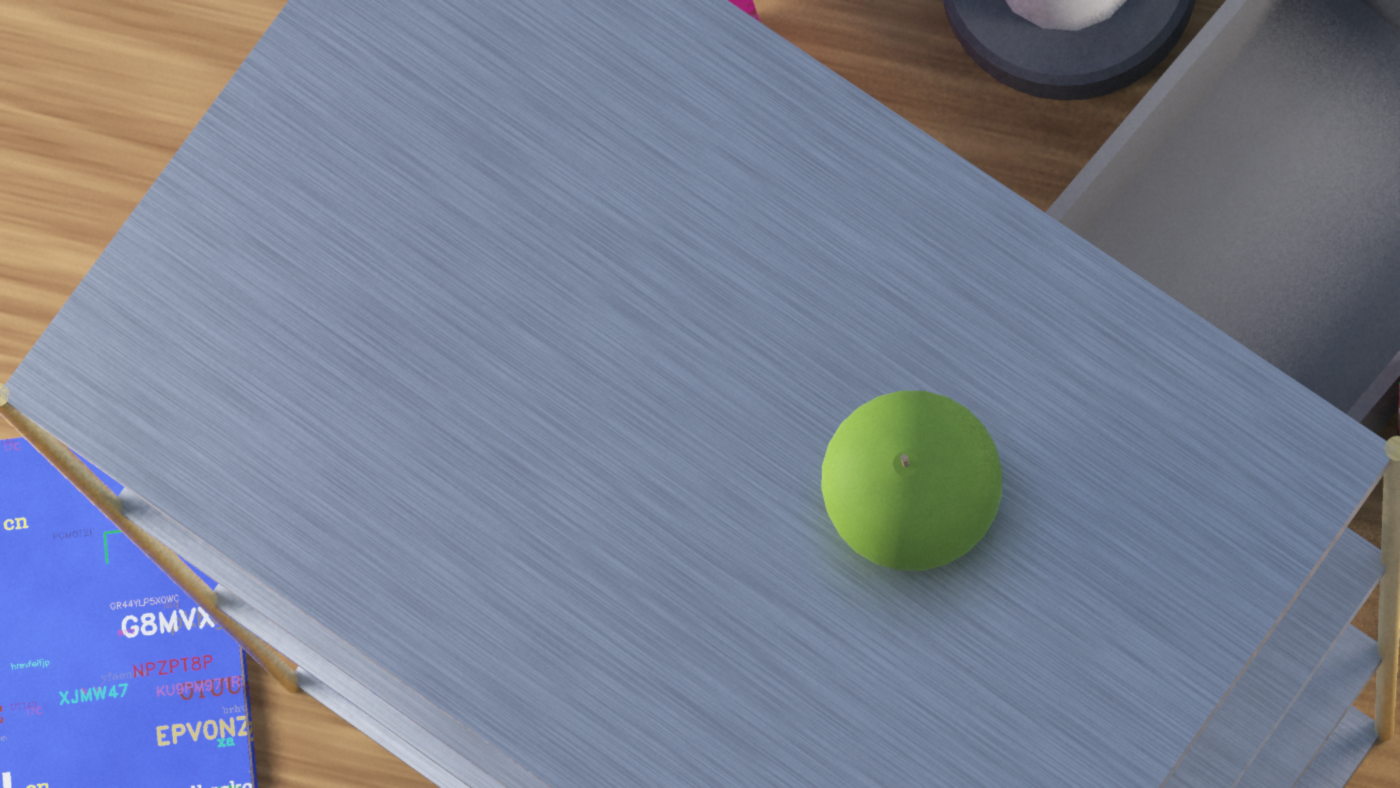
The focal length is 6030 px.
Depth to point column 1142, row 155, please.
around 9 ft

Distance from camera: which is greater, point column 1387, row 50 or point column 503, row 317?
point column 1387, row 50

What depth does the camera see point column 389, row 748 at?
around 9 ft

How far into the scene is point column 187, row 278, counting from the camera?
around 7 ft

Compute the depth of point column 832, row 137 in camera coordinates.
around 7 ft

